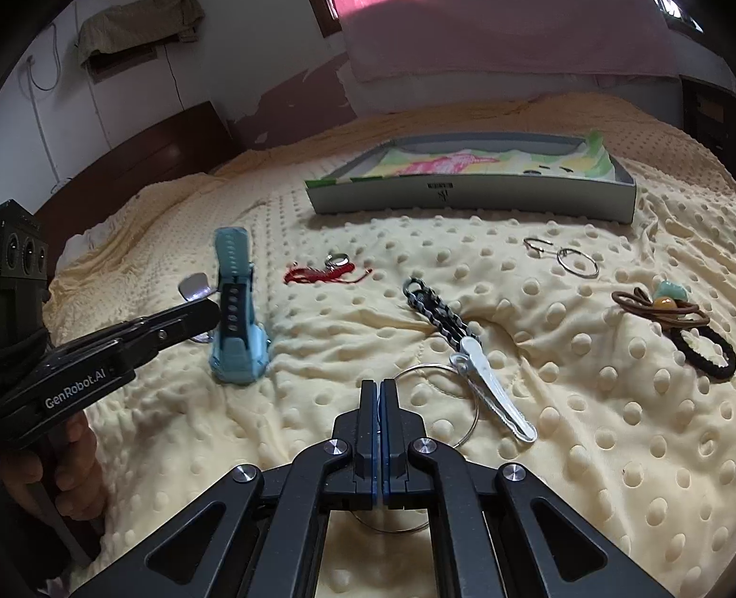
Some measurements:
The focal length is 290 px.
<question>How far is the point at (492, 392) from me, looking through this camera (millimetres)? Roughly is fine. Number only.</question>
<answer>111</answer>
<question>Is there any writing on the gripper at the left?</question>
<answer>Yes, it has "GenRobot.AI" written on it.</answer>
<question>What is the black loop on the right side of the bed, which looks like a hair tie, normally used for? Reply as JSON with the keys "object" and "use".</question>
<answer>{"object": "black hair tie", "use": "holding hair together, such as in a ponytail"}</answer>
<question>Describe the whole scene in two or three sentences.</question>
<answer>A dark gripper reaches over a bed with a bumpy cream cover, and a hand holds another gripper at the left. Small items are spread over the cover, including a light blue clip-like object, a red cord, metal rings and some hair ties. A shallow grey box with a colourful lining sits further back, and a pink cloth hangs on the far wall.</answer>
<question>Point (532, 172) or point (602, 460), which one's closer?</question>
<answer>point (602, 460)</answer>
